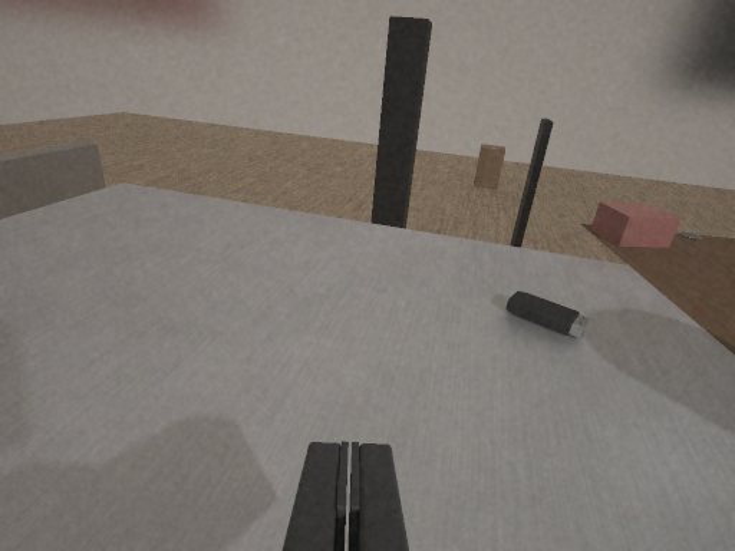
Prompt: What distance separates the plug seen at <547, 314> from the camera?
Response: 0.245 metres

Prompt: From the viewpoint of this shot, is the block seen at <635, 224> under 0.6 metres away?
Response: yes

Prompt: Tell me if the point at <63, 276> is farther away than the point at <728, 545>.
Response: yes

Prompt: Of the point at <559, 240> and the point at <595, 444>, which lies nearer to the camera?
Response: the point at <595, 444>

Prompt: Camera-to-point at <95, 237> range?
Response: 0.311 metres

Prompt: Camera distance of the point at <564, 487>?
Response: 0.153 metres

